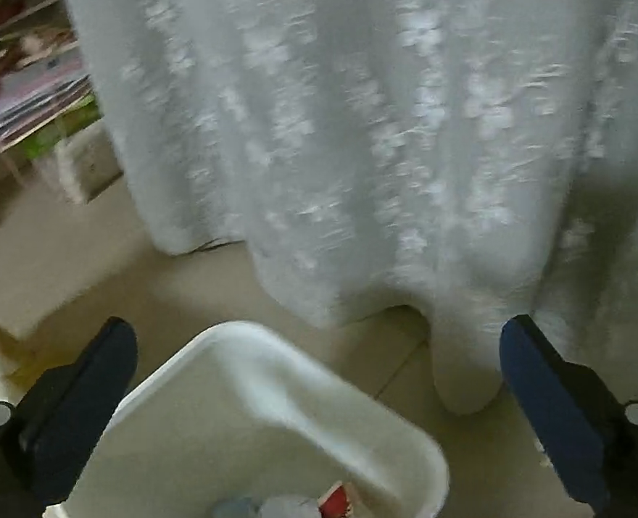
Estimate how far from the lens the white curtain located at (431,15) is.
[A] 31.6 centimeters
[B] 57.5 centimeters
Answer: [A]
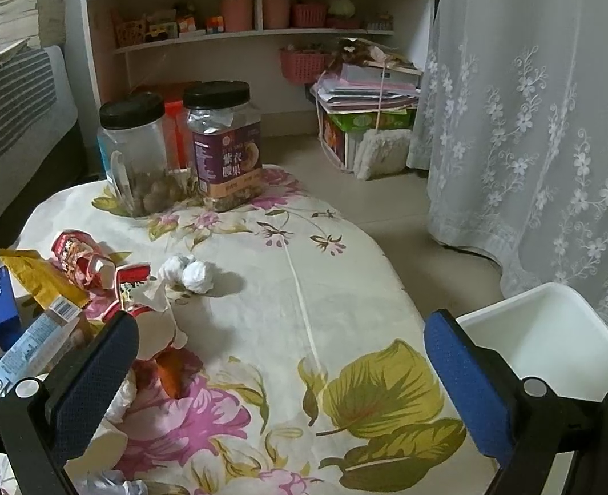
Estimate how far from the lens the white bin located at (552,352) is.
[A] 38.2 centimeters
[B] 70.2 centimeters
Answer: [A]
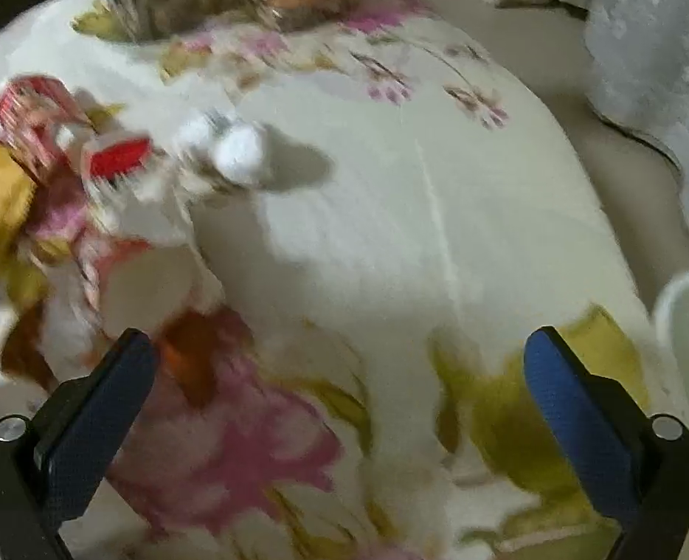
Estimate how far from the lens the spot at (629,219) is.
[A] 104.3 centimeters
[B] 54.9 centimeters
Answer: [B]
